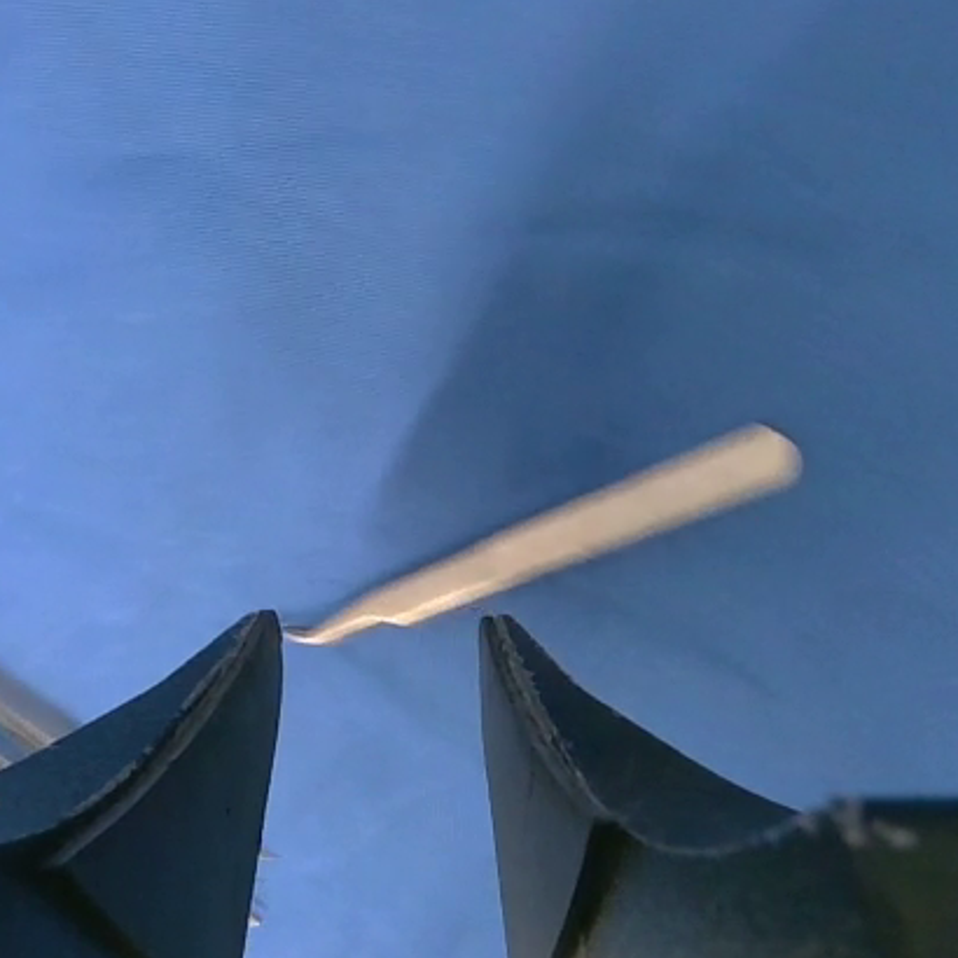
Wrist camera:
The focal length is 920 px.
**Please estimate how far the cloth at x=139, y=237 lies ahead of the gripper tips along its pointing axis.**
70 mm

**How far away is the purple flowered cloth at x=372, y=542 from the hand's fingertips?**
not visible

